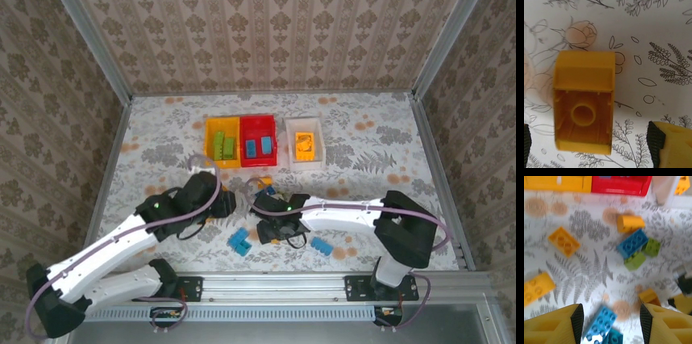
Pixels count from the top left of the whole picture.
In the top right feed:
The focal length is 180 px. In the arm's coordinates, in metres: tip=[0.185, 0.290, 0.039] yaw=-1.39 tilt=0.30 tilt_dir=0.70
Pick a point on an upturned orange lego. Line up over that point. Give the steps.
Upturned orange lego: pixel (584, 104)
Going straight down, the gripper lands at: (590, 125)
Gap right in the image ≈ -0.003 m
Gap up in the image ≈ 0.014 m
Image right, in the arm's axes = (cos(yaw), sin(yaw)) = (cos(-1.39), sin(-1.39)) = (0.180, -0.984)
Image up, in the arm's axes = (-sin(yaw), cos(yaw)) = (0.984, 0.180)
Move = gap right * image right + gap up * image up = -0.003 * (0.180, -0.984) + 0.014 * (0.984, 0.180) = (0.013, 0.005) m
Target = tip + move = (0.185, 0.290) + (0.013, 0.005) = (0.198, 0.295) m
Distance to move = sqrt(0.013^2 + 0.005^2) = 0.014 m
Lined up already (within 0.02 m)? 0.014 < 0.02, so yes
